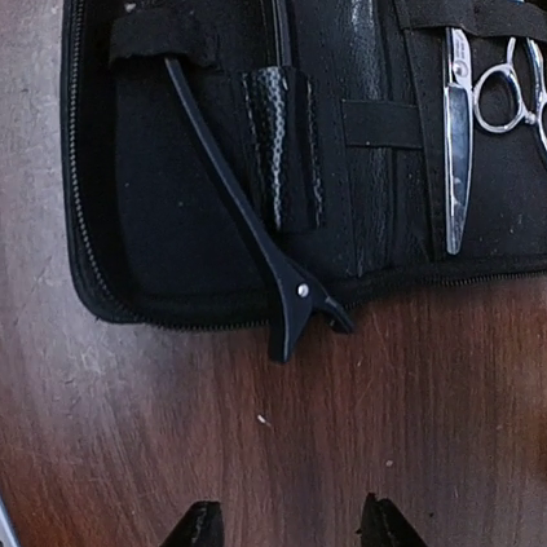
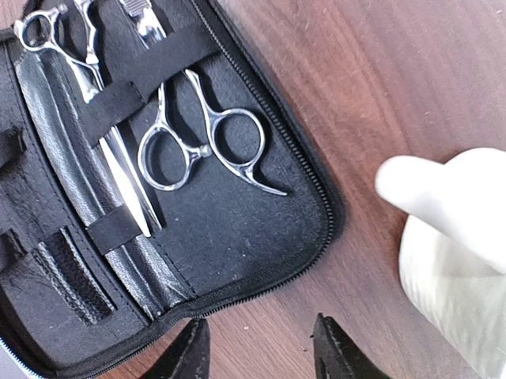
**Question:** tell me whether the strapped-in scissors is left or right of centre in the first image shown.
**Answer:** Right

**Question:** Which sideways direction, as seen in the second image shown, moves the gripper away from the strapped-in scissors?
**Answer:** Right

